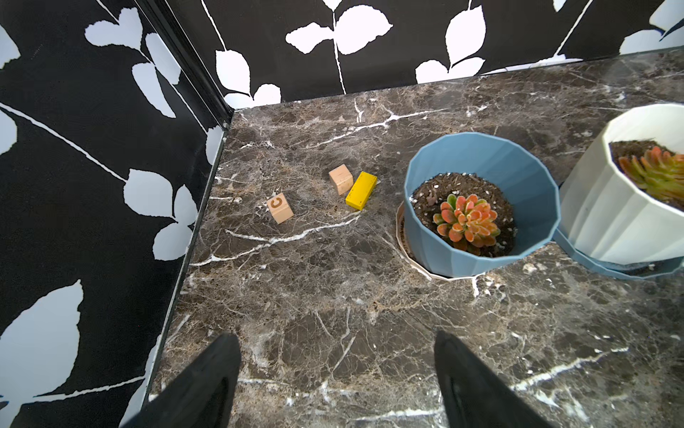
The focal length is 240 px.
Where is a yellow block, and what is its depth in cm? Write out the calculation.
Location: (359, 193)
Edges: (352, 207), (369, 174)
Apparent size = sqrt((369 - 352)**2 + (207 - 174)**2) = 37 px
Real size ~ 6.2 cm
Distance from the camera = focal length * real size / apparent size = 240 * 6.2 / 37 = 40.2 cm
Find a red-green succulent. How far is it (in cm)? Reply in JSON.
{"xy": [464, 222], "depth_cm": 24.9}
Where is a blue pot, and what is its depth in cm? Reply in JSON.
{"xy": [485, 155], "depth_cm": 27.5}
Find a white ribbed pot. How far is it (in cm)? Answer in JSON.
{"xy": [618, 225], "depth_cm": 23.7}
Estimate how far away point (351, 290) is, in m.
0.328
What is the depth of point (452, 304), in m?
0.300
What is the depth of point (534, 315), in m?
0.281
